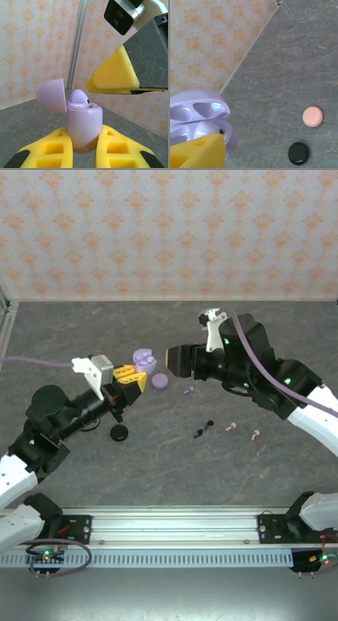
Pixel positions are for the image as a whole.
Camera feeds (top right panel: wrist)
**Question:** For this image, determine the depth of the spot at x=224, y=113. In centimeters, please. Just the number.
**Answer:** 12.6

**Question:** Less than 31 cm from the camera: is that where the pink puck seen at x=312, y=116 is? True or false?
**Answer:** False.

**Question:** Okay, the spot at x=251, y=41 versus the spot at x=274, y=68: which one's closer to the camera?
**Answer:** spot at x=274, y=68

